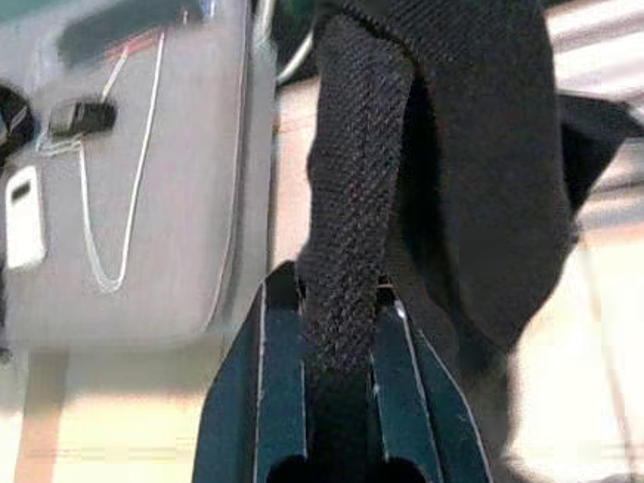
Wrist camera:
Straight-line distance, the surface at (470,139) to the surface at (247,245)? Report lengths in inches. 27.3 in
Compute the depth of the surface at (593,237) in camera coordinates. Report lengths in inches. 33.2 in
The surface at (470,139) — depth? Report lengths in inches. 4.0 in
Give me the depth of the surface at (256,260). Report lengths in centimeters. 80.9 cm
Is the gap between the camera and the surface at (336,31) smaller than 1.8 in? no
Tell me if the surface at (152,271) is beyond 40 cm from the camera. yes
